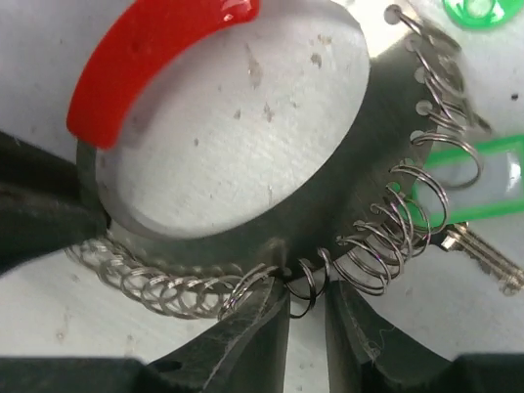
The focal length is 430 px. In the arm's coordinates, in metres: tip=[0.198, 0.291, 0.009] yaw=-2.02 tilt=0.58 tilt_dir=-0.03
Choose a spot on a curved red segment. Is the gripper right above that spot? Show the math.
Curved red segment: at (157, 28)
Spot straight below the gripper: (307, 282)
Error right in the picture ≈ -0.046 m
Error up in the picture ≈ 0.083 m
Picture right, in the arm's axes = (cos(yaw), sin(yaw)) = (cos(-2.02), sin(-2.02)) = (-0.434, -0.901)
Picture up, in the arm's axes = (-sin(yaw), cos(yaw)) = (0.901, -0.434)
Move = error right × picture right + error up × picture up = -0.046 × (-0.434, -0.901) + 0.083 × (0.901, -0.434) = (0.095, 0.005) m
Target = tip + move = (0.198, 0.291) + (0.095, 0.005) = (0.293, 0.296) m
Length of the move = √(0.095² + 0.005²) = 0.095 m
Lined up (within 0.02 m)? 0.095 ≥ 0.02, so no
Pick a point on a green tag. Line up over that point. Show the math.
Green tag: at (520, 183)
Spot straight below the gripper: (307, 282)
Error right in the picture ≈ 0.064 m
Error up in the picture ≈ 0.040 m
Picture right, in the arm's axes = (cos(yaw), sin(yaw)) = (cos(-2.02), sin(-2.02)) = (-0.434, -0.901)
Picture up, in the arm's axes = (-sin(yaw), cos(yaw)) = (0.901, -0.434)
Move = error right × picture right + error up × picture up = 0.064 × (-0.434, -0.901) + 0.040 × (0.901, -0.434) = (0.008, -0.075) m
Target = tip + move = (0.198, 0.291) + (0.008, -0.075) = (0.206, 0.216) m
Length of the move = √(0.008² + (-0.075)²) = 0.075 m
Lined up to begin with (within 0.02 m)? 0.075 ≥ 0.02, so no
